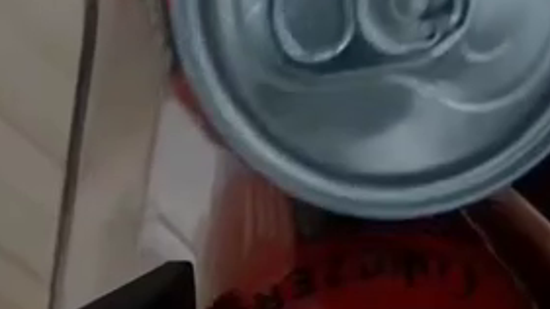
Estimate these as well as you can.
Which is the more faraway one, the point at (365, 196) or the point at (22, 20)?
Probably the point at (22, 20).
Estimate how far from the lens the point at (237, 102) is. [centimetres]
Estimated at 7.7 centimetres.
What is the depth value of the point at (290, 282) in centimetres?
Estimated at 9.7 centimetres.
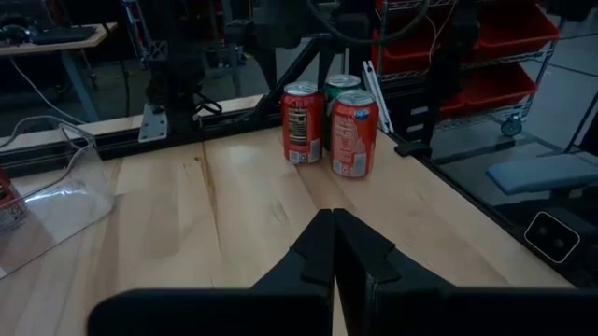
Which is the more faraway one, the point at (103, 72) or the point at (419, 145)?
Probably the point at (103, 72).
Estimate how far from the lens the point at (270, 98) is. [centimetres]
Estimated at 59.0 centimetres.
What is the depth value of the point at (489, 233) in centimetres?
Estimated at 36.8 centimetres.
